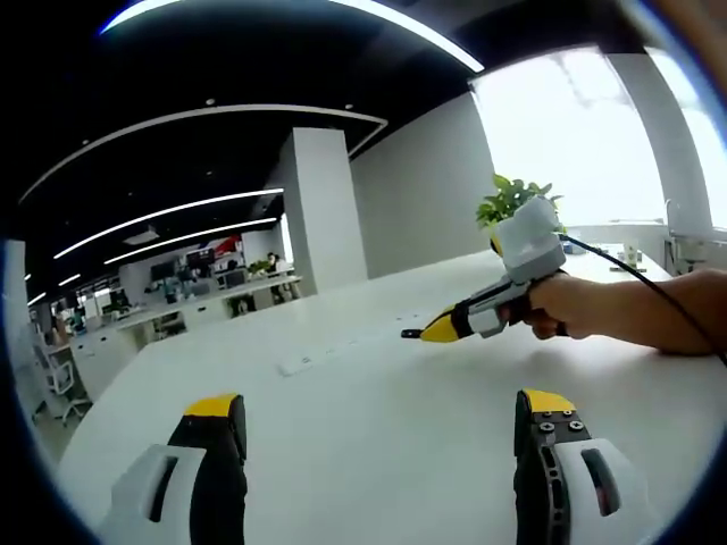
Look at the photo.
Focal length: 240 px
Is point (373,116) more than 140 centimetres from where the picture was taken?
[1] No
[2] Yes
2
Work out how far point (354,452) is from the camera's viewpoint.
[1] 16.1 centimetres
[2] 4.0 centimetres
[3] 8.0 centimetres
1
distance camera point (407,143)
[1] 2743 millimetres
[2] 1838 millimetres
1
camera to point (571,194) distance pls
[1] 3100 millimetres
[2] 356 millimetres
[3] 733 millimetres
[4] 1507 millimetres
4
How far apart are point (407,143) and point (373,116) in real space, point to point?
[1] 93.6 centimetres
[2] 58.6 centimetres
2
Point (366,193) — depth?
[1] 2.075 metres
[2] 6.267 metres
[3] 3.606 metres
3
